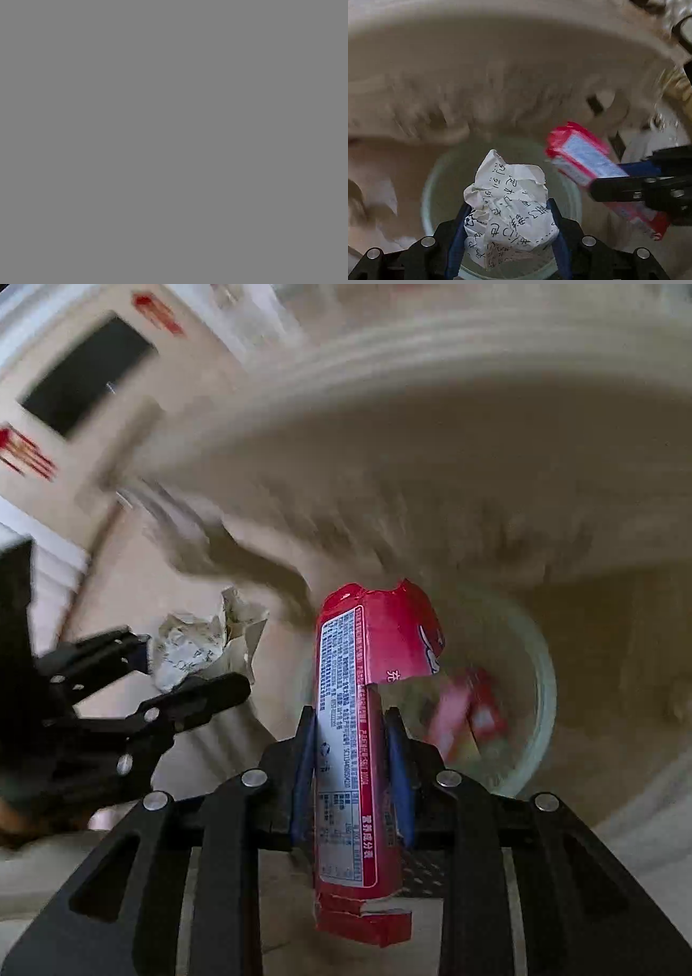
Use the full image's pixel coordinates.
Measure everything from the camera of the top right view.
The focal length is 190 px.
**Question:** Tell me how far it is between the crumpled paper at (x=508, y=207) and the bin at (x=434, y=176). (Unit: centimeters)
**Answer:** Just about 21.1 centimeters.

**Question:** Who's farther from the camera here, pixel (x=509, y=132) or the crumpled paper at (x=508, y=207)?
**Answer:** I think pixel (x=509, y=132).

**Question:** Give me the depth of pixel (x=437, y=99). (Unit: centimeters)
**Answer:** 18.1 centimeters, roughly.

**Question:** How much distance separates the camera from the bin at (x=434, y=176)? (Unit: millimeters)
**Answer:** 260 millimeters from the camera.

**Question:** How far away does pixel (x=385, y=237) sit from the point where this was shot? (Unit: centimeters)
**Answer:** I'd say 36.1 centimeters.

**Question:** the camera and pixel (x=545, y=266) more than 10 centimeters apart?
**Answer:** yes

